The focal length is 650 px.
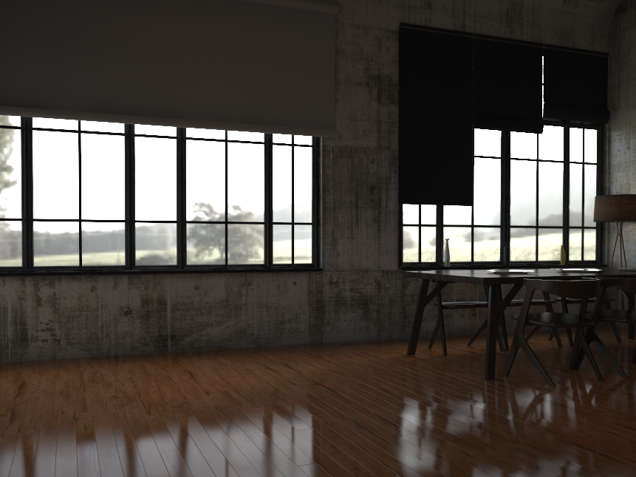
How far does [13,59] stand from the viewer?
7.43 metres

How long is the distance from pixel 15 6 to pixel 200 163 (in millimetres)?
2616

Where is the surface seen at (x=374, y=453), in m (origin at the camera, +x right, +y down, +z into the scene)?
(0.36, 1.36, 4.10)

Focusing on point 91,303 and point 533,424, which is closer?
point 533,424

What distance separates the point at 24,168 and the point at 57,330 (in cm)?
187

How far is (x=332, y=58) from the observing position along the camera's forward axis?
8.76m

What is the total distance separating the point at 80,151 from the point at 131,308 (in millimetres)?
1927

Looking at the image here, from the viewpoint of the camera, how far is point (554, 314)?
6.63m

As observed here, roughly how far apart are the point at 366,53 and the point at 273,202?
2422 mm

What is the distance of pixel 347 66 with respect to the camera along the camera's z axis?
29.1ft

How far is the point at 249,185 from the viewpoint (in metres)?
8.49

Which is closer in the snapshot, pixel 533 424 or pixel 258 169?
pixel 533 424

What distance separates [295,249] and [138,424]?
420 centimetres

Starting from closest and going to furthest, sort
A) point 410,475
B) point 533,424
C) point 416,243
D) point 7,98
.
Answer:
point 410,475, point 533,424, point 7,98, point 416,243

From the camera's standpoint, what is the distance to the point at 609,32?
10496 mm

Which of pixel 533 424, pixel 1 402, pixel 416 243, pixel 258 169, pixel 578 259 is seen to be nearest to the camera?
pixel 533 424

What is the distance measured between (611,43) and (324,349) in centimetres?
691

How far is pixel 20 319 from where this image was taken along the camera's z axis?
7.45m

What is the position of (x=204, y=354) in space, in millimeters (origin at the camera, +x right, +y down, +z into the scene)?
(-1357, 1392, 7889)

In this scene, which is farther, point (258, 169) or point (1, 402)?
point (258, 169)

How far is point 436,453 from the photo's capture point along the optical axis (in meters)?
4.09

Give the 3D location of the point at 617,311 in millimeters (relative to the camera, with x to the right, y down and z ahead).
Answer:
(3252, 788, 6968)

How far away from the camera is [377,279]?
901 centimetres
